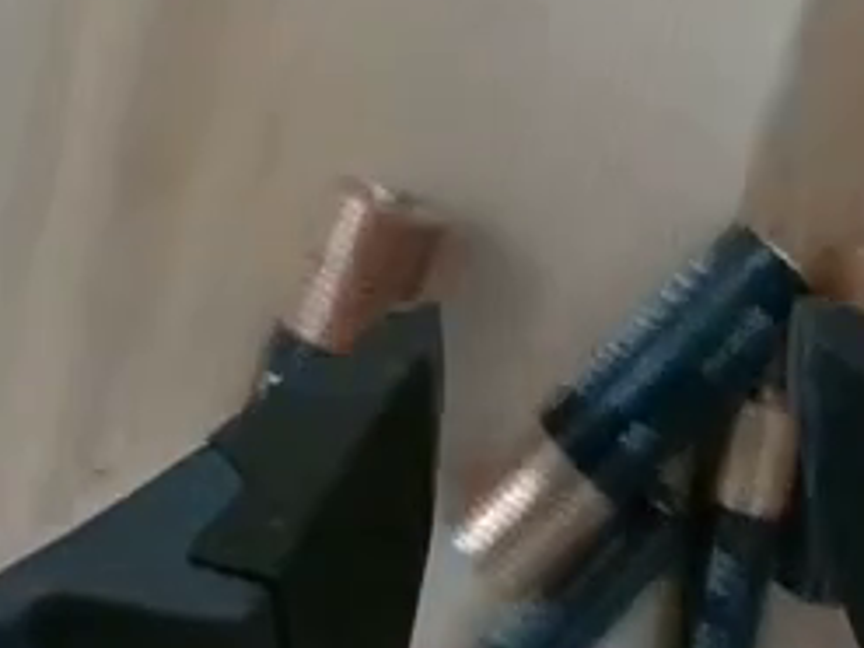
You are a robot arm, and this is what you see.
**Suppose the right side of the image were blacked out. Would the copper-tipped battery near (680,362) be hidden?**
Yes.

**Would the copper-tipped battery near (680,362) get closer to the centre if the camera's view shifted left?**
No.

